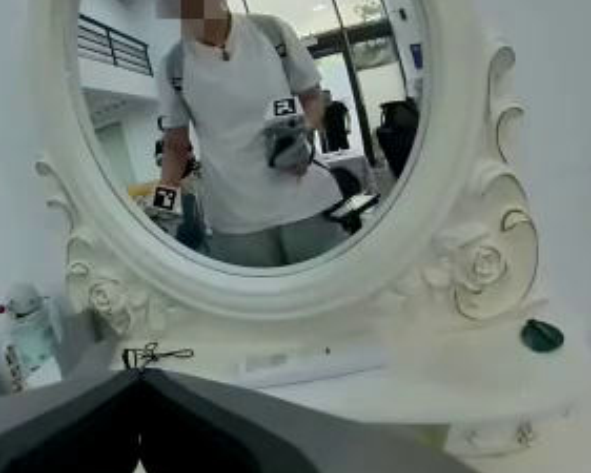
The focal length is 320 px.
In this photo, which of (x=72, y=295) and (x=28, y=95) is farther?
(x=72, y=295)

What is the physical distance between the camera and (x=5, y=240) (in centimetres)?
40.1

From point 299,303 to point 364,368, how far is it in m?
0.109

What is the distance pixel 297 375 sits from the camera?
377mm

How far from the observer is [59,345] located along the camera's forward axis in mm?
410

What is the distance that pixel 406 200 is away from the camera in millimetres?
391

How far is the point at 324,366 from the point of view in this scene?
38.2cm

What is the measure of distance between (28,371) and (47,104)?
0.469 meters

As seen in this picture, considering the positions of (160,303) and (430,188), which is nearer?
(430,188)

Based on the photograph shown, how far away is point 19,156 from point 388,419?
0.597 metres

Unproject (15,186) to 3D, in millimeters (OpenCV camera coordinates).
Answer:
(-431, -82, 366)

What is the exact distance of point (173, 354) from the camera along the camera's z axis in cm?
42.7

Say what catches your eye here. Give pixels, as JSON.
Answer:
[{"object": "oval mirror", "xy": [251, 49]}]

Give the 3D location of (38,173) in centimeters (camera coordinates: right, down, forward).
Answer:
(-35.9, -9.4, 35.0)

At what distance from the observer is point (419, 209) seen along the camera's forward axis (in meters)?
0.382

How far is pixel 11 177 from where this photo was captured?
1.183ft

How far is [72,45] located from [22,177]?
226 millimetres
